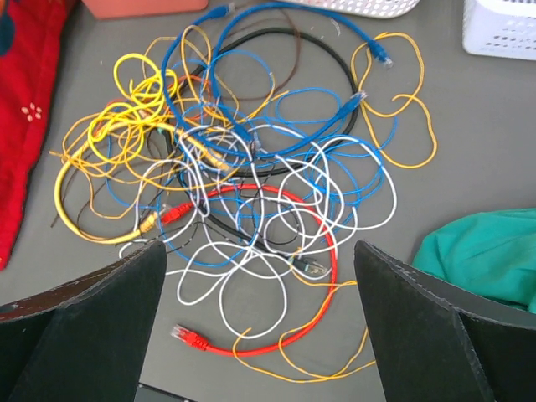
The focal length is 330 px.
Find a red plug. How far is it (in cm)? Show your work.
Location: (188, 337)
Edges: (172, 329), (206, 346)
Size in pixels = sqrt((206 - 172)^2 + (346 - 329)^2) = 38 px
Real size ≈ 4.2 cm
Distance = focal length * real size / size in pixels = 330 * 4.2 / 38 = 36.5 cm
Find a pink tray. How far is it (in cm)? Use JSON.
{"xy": [121, 12], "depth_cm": 48.0}
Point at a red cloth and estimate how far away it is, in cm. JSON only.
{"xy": [28, 66], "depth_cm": 42.5}
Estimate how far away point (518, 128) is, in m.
0.391
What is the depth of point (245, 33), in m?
0.467
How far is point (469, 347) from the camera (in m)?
0.066
